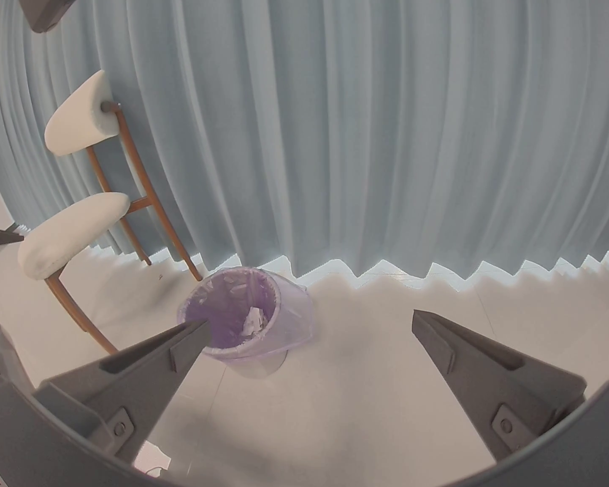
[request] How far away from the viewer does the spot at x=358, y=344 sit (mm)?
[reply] 605 millimetres
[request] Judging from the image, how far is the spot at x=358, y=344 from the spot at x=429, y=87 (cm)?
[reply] 69.3 centimetres
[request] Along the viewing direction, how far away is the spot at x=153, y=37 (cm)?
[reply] 35.4 centimetres
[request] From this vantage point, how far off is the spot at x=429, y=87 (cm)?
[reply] 36.2 centimetres
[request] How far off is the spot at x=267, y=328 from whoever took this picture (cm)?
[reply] 42.0 centimetres
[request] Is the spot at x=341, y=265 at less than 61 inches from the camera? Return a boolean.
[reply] true
